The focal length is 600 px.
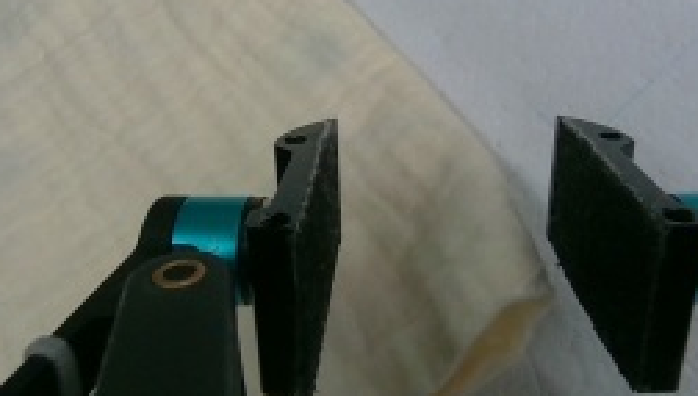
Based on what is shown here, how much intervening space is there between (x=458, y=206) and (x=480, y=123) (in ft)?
0.066

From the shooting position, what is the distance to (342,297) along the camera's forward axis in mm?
124

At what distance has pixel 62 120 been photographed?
0.162 meters

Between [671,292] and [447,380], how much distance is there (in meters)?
0.054

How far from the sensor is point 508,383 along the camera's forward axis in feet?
0.362

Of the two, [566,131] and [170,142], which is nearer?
[566,131]

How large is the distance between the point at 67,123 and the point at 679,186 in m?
0.147

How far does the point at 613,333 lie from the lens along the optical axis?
0.078m

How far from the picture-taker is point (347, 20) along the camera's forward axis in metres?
0.149

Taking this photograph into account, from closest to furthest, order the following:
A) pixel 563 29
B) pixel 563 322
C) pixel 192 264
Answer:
pixel 192 264
pixel 563 322
pixel 563 29

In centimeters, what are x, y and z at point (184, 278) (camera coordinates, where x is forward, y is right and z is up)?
(6.8, -1.8, -0.9)

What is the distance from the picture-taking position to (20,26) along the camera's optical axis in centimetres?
18.0

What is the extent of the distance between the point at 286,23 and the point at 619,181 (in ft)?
0.338

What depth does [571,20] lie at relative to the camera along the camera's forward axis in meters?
0.132

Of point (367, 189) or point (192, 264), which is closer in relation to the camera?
point (192, 264)

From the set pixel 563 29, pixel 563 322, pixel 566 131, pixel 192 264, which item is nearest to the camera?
pixel 192 264

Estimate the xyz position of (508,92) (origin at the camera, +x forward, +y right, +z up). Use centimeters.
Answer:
(13.0, 3.5, 2.3)

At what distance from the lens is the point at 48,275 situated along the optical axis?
0.146m

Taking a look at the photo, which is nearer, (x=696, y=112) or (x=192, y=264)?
(x=192, y=264)

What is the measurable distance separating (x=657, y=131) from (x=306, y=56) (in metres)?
0.082

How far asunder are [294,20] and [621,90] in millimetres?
81

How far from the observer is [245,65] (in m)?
0.152

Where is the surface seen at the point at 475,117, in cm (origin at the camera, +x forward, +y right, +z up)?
(13.0, 2.8, 1.8)
